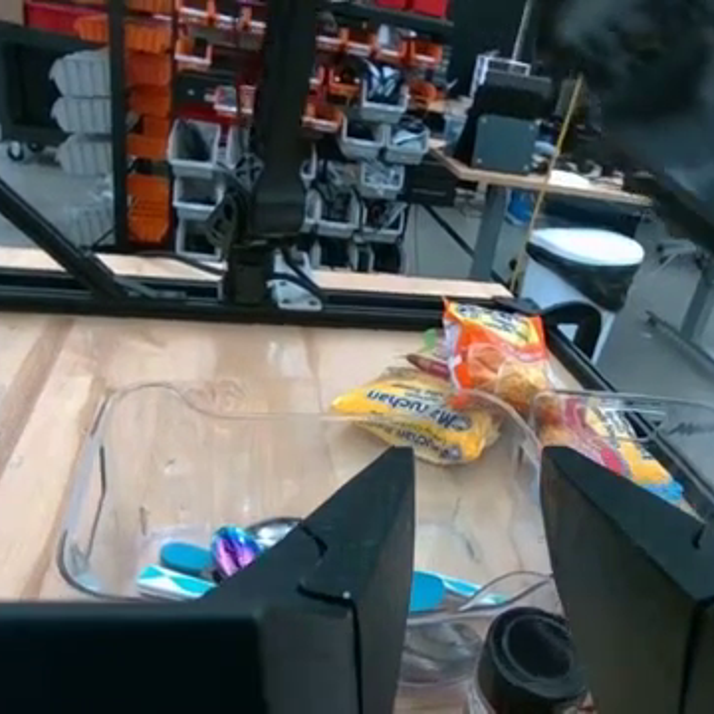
how far ahead of the gripper tips is the packet @ (447, 433) along its axis
I need it in centimetres. The gripper's remaining advance to be level with the packet @ (447, 433) is 36.9 centimetres.
